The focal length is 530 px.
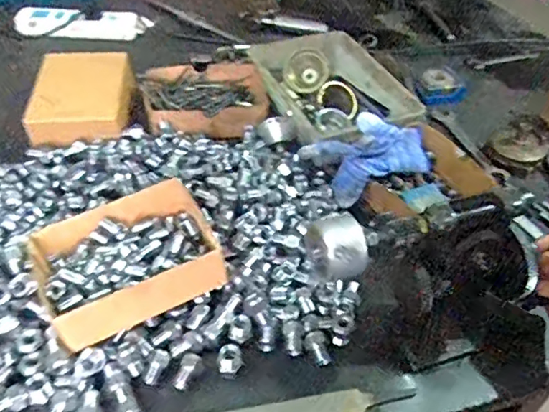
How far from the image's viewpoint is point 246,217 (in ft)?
1.92

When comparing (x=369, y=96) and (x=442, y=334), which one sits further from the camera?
(x=369, y=96)

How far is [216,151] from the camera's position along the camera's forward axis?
27.37 inches

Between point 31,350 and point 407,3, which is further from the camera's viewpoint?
point 407,3

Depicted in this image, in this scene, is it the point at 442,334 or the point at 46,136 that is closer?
the point at 442,334

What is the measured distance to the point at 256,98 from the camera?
0.80m

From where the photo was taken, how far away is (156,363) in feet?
1.57

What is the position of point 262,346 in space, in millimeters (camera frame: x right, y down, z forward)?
(-12, 135, 504)

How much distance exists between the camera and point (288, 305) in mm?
529

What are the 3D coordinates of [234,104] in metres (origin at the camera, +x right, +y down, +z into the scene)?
(-0.060, -0.151, 0.793)

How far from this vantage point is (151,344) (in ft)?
1.61

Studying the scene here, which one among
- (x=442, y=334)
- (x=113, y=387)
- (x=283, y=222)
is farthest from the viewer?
(x=283, y=222)

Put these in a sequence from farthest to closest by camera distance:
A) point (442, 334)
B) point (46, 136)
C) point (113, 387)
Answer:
point (46, 136) → point (442, 334) → point (113, 387)

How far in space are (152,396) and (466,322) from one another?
12.07 inches

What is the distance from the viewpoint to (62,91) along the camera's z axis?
2.396ft

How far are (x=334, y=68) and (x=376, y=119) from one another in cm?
27.9

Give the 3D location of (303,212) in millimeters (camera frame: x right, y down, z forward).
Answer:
(35, 8, 635)

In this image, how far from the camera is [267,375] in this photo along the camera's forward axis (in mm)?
493

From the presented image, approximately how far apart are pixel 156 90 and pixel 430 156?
40.0 cm

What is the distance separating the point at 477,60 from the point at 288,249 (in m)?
0.67

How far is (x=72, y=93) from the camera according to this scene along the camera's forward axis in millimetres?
729

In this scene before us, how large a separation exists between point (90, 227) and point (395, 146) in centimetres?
38.1

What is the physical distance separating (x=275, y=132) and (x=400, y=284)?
1.013 ft
